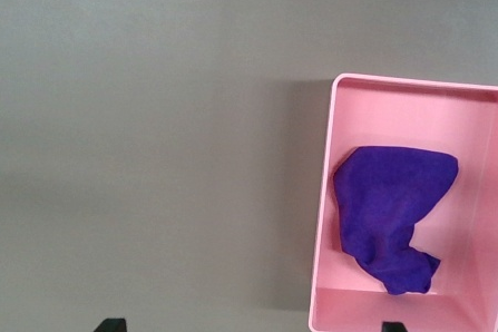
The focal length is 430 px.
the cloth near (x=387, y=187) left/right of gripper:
right
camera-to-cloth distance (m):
0.566
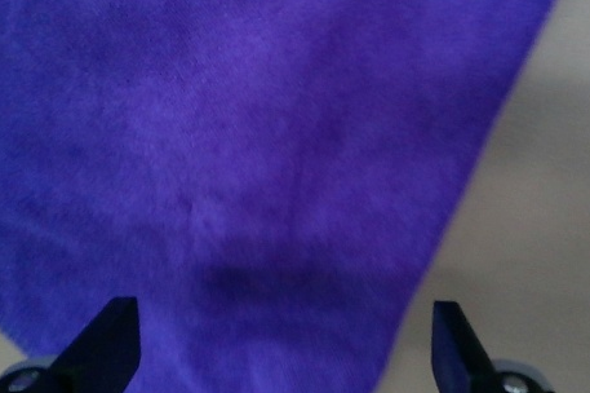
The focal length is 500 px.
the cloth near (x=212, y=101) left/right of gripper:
left
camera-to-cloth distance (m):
0.178
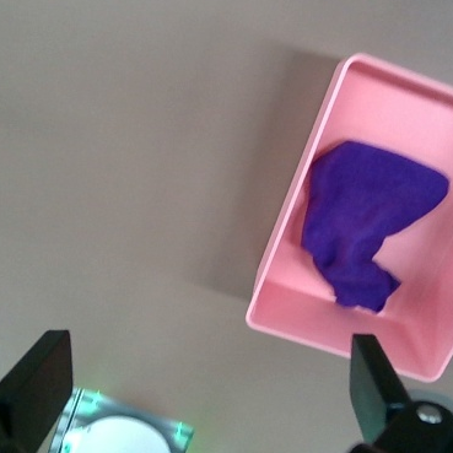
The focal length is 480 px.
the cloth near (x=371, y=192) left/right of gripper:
right
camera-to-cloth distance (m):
0.562
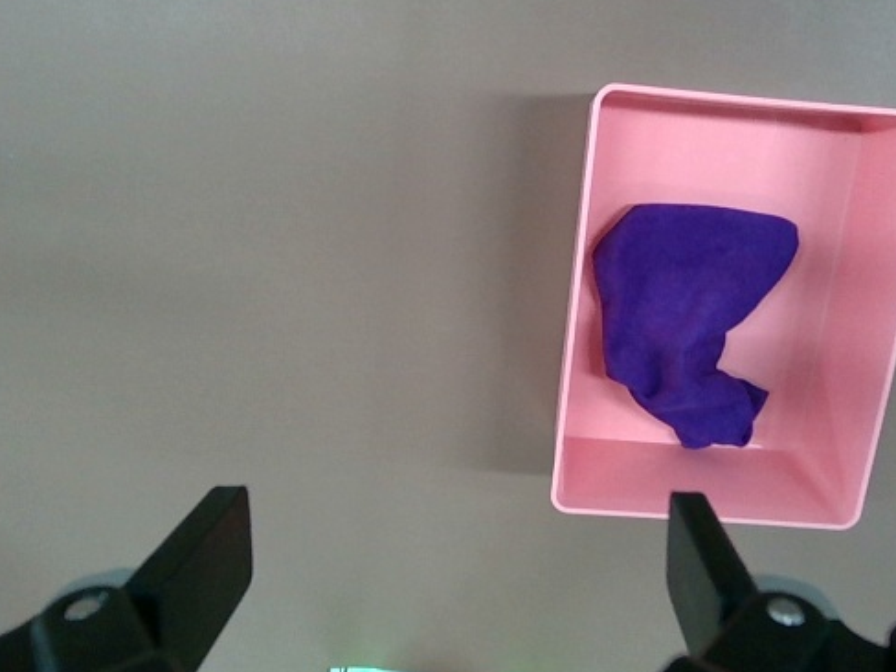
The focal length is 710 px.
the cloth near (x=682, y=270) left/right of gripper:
right
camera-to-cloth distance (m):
0.567
